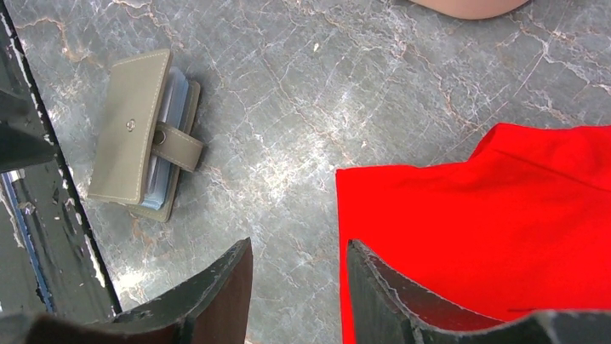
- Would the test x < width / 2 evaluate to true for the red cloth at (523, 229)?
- No
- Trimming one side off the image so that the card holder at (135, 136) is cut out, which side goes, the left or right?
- Left
